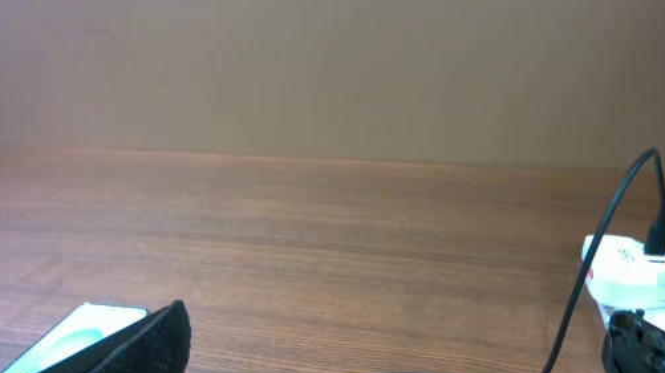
the phone at pixel x=93, y=320 lateral position vs fingertips:
255 mm left.
the phone at pixel x=93, y=320 camera distance:
355 mm.
